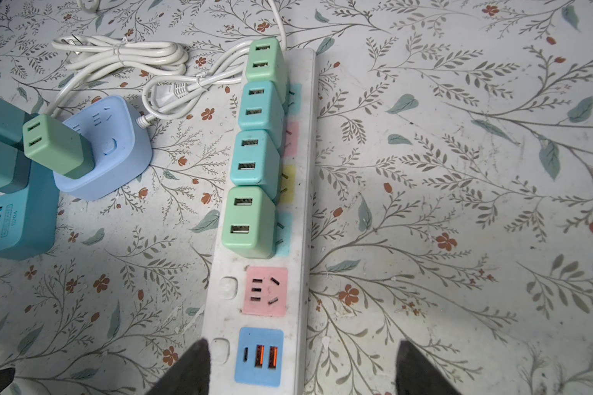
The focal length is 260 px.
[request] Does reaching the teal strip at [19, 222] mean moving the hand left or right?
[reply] left
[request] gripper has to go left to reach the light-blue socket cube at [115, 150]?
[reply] yes
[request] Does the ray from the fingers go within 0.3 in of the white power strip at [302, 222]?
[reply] no
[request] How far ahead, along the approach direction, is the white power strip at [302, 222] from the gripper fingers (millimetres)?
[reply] 122
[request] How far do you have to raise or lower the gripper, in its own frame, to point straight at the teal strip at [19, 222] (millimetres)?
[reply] down by 45
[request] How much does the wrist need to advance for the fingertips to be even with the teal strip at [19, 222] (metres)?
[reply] 0.171
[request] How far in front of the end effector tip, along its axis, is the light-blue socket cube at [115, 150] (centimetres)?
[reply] 20.9
